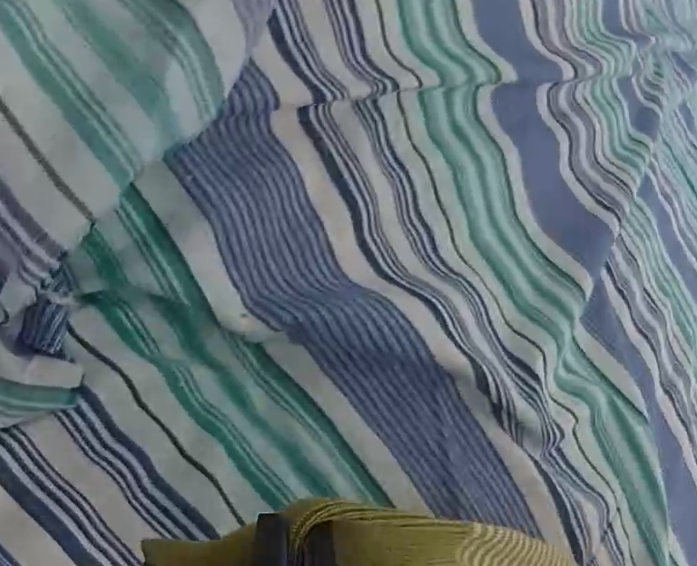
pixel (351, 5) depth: 0.240 metres.
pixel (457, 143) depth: 0.311 metres.
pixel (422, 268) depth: 0.287 metres.
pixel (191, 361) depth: 0.216 metres.
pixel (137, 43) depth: 0.159 metres.
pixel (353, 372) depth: 0.249 metres.
